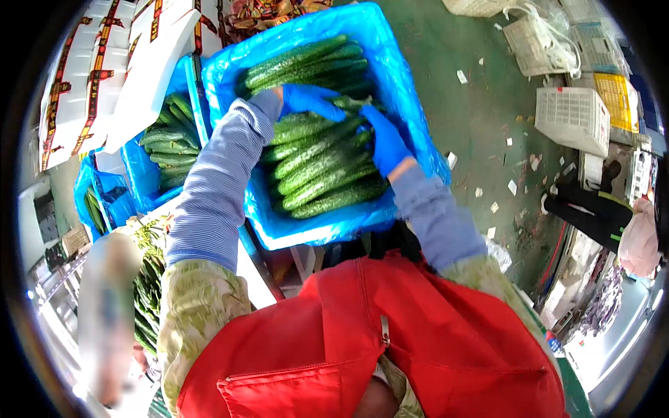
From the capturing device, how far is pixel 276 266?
0.862m

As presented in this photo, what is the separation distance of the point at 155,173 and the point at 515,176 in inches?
82.10

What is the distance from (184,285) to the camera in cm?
14.9

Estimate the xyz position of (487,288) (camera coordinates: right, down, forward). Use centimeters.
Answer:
(16.6, 9.2, 19.5)

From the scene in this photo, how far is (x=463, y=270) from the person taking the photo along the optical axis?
0.237m

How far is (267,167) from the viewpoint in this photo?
18.44 inches

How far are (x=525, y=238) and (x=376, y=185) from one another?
1.836 meters

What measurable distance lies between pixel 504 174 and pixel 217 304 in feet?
5.533

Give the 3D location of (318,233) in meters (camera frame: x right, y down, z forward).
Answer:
(-0.054, 0.050, 0.432)

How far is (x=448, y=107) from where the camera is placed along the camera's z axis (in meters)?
1.088

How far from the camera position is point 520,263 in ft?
4.715

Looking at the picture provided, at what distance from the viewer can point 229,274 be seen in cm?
19.4

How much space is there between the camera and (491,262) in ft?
0.740

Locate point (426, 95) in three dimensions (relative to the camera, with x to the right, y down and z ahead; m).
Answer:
(0.480, -0.667, 1.068)

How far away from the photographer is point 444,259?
27.1 cm

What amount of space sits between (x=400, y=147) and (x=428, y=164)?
0.085m

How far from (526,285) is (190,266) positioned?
8.440 feet
